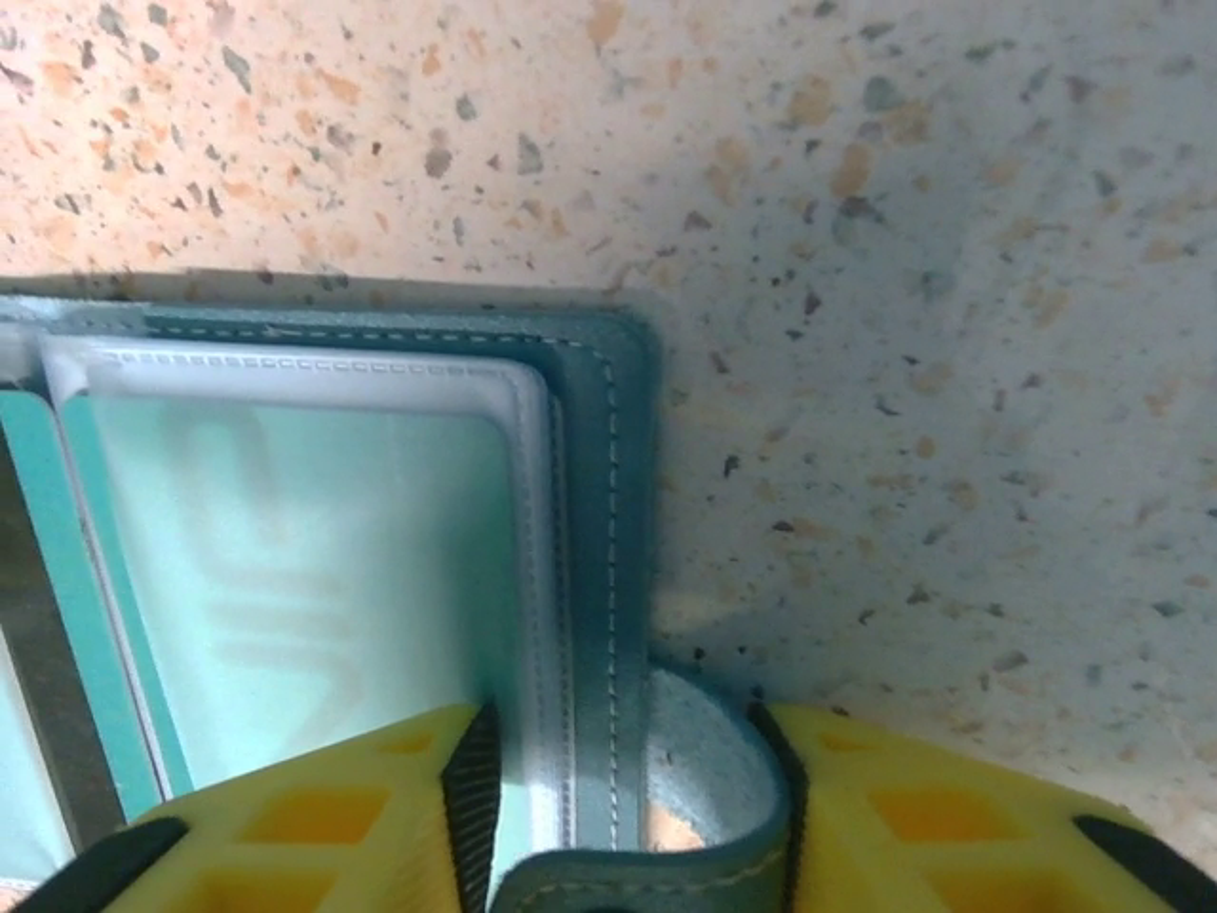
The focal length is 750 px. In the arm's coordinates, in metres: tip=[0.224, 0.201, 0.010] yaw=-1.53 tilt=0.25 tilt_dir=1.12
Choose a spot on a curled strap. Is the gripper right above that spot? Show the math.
Curled strap: at (695, 763)
Where the gripper would land: (622, 740)
Error right in the picture ≈ 0.009 m
Error up in the picture ≈ 0.002 m
Picture right, in the arm's axes = (cos(yaw), sin(yaw)) = (cos(-1.53), sin(-1.53)) = (0.041, -0.999)
Picture up, in the arm's axes = (-sin(yaw), cos(yaw)) = (0.999, 0.041)
Move = error right * picture right + error up * picture up = 0.009 * (0.041, -0.999) + 0.002 * (0.999, 0.041) = (0.002, -0.009) m
New position = tip + move = (0.224, 0.201) + (0.002, -0.009) = (0.226, 0.192) m
Length of the move = sqrt(0.002^2 + (-0.009)^2) = 0.009 m
Lined up (within 0.02 m)? 0.009 < 0.02, so yes
